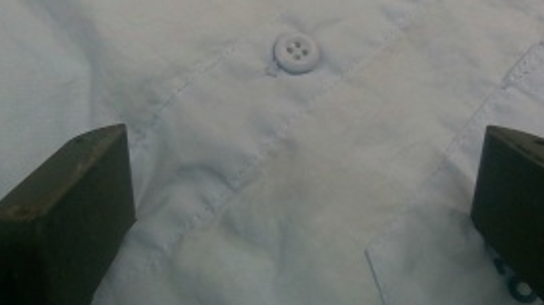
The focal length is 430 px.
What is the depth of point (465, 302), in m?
0.091
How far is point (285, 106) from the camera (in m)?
0.113
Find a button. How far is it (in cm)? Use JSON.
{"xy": [295, 46], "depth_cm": 12.6}
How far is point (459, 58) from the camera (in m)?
0.127
